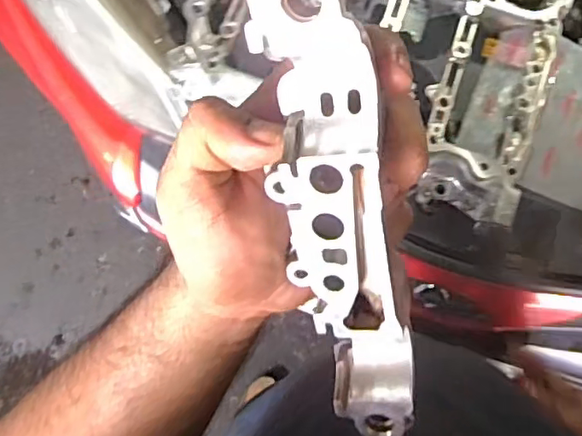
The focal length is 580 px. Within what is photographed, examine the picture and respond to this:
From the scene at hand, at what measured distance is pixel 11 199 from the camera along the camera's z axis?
1.745m

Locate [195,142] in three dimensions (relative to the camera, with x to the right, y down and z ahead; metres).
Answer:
(-0.033, -0.026, 0.201)

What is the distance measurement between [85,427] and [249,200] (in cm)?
15.6

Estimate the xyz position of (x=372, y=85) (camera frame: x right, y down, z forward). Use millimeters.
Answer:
(26, -43, 183)

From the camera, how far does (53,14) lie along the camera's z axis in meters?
0.719

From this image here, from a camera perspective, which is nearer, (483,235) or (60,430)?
(60,430)

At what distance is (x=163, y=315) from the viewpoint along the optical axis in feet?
0.845

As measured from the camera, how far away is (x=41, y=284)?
1669 millimetres

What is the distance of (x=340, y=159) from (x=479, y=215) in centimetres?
48.1

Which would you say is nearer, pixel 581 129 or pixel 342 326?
pixel 342 326

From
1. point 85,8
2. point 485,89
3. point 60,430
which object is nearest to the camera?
point 60,430

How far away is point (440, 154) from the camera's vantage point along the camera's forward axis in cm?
57.9

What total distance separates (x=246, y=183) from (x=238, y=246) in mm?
24

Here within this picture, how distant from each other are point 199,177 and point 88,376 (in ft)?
0.468

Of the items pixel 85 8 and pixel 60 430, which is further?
pixel 85 8

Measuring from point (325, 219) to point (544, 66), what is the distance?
493mm

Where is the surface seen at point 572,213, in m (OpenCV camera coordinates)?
(0.313, -0.005, 0.622)

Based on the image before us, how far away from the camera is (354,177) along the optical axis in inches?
7.23

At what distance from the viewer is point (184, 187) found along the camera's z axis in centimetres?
20.5

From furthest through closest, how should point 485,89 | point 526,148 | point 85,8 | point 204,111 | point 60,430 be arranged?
1. point 85,8
2. point 485,89
3. point 526,148
4. point 60,430
5. point 204,111

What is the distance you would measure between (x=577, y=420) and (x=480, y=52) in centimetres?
39.6

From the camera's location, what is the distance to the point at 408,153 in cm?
20.0

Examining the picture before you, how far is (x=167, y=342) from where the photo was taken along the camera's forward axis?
260 mm
